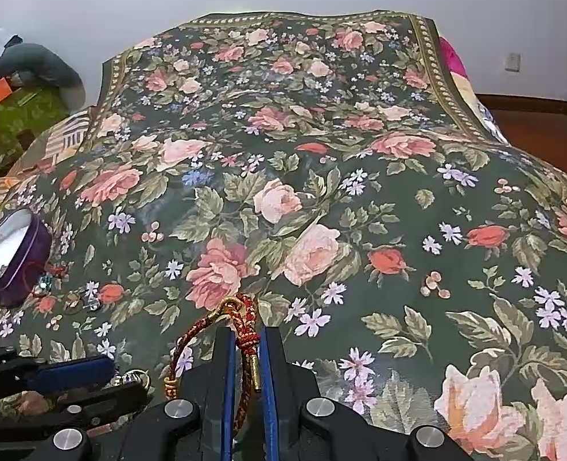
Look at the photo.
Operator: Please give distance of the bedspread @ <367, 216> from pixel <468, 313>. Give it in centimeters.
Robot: 8.2 cm.
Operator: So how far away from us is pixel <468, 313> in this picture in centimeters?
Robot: 13.4 cm.
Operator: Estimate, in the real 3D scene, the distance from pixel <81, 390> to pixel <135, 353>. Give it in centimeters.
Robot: 4.5 cm.
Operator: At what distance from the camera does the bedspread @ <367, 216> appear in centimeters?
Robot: 19.7 cm.
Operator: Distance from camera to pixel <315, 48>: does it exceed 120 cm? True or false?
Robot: False.
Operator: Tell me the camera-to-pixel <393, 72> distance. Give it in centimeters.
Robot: 62.6 cm.
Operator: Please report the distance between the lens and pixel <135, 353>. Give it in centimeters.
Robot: 20.3 cm.
